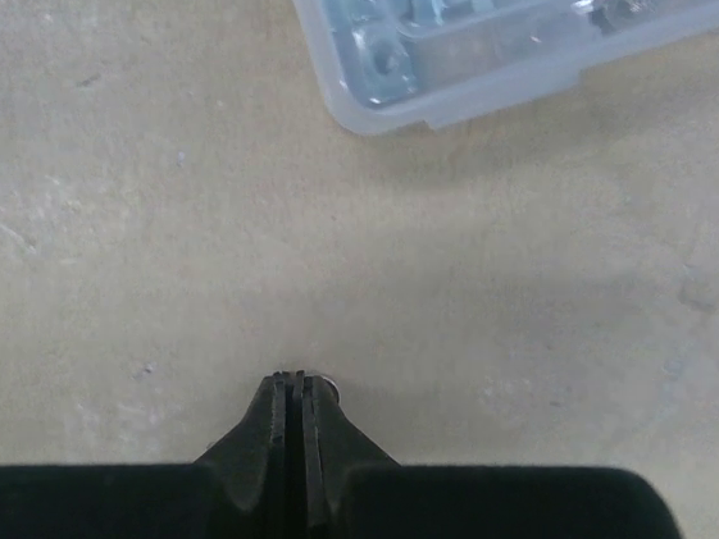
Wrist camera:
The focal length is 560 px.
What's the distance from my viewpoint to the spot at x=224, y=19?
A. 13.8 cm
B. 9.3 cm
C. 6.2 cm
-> A
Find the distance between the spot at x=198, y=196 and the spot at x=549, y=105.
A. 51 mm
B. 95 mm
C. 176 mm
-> B
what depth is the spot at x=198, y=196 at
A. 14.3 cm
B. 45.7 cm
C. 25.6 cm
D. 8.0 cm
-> A
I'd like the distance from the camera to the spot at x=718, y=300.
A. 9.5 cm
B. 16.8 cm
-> B
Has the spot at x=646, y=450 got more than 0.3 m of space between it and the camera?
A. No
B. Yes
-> A
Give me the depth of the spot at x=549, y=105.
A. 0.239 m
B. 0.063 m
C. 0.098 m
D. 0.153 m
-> D
